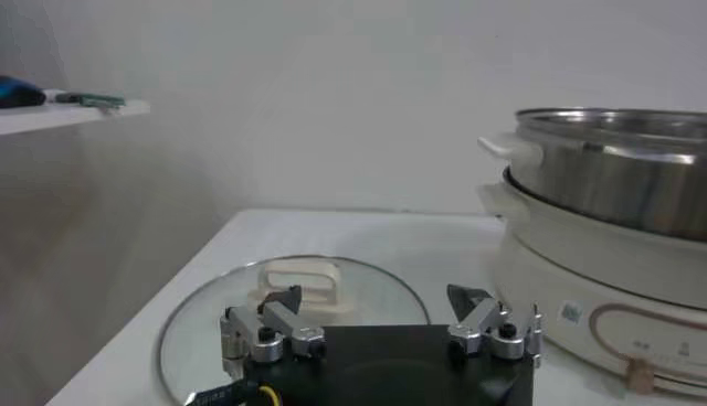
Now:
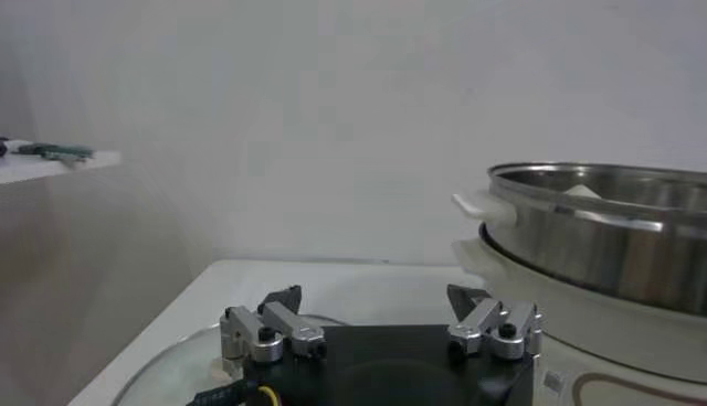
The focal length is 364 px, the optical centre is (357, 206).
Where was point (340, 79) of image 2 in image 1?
[363, 25]
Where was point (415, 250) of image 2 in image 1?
[436, 201]
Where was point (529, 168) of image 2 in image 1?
[557, 113]
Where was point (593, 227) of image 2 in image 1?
[622, 162]
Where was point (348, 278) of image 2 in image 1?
[370, 226]
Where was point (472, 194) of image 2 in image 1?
[498, 136]
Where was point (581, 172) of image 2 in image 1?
[611, 118]
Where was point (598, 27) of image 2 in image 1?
out of view
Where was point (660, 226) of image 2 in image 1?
[691, 159]
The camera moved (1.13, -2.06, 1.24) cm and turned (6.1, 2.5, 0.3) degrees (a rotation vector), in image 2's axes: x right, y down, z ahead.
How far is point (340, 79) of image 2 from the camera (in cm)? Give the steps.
Same point in image 1: (363, 25)
Lens distortion: small
Without the rotation = (363, 25) rotated by (-6.1, -2.5, -0.3) degrees = (346, 71)
Parallax in y = 71 - 79 = -8 px, too small to triangulate
Depth by eye ≈ 62.5 cm
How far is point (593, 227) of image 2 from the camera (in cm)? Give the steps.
Same point in image 1: (622, 162)
Lens distortion: small
Without the rotation = (622, 162) rotated by (-6.1, -2.5, -0.3) degrees = (597, 200)
Parallax in y = 200 - 227 = -27 px
Pixels from centre = 200 - 206 = -6 px
Depth = (focal length × move down - pixels from centre × move ahead) / parallax = (364 × (-2.06) - (-6) × 1.24) / (-27) = (-749.84 - (-7.44)) / (-27) = -742.4 / (-27) = 27.5 cm
